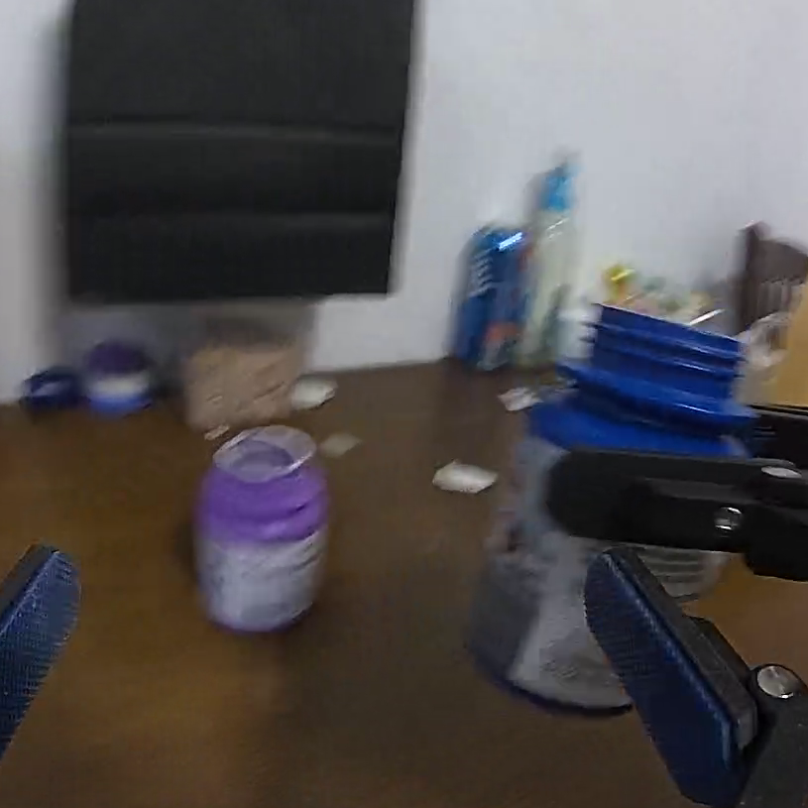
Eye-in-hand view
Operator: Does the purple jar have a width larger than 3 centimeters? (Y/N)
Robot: Y
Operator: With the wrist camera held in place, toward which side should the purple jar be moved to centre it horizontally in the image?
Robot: right
